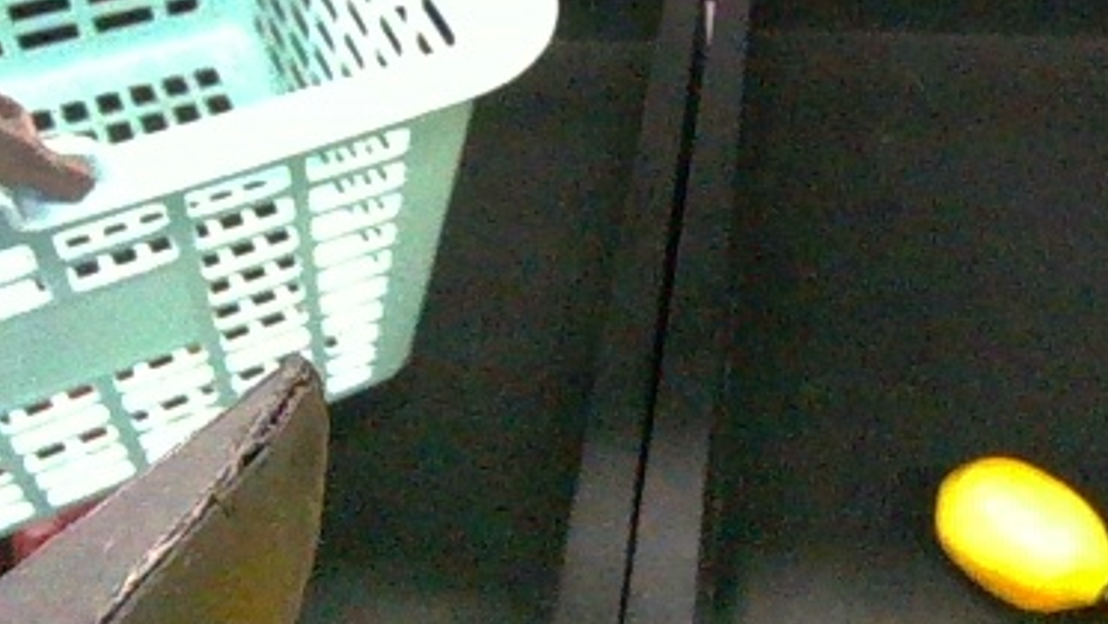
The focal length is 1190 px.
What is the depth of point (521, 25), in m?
0.33
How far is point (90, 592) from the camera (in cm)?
7.1
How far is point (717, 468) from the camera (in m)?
0.55
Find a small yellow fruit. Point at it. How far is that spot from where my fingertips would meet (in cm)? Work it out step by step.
Where the fingertips would meet: at (807, 410), depth ≈ 10.0 cm
Small yellow fruit: at (1020, 530), depth ≈ 51.5 cm
Forward = object depth − fingertip depth = 51.5 − 10.0 = 41.5 cm
Right of the fingertips ≈ 12.6 cm
Down from the fingertips ≈ 14.6 cm
Total distance = √(forward² + right² + down²) = √(41.5² + 12.6² + 14.6²) = 45.8 cm
